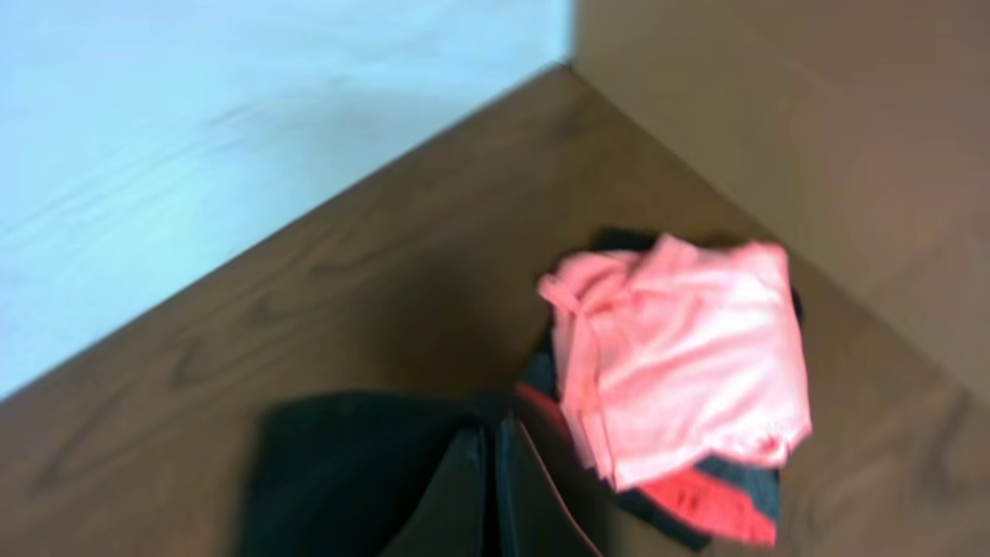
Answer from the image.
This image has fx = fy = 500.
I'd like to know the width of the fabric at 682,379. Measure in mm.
199 millimetres.
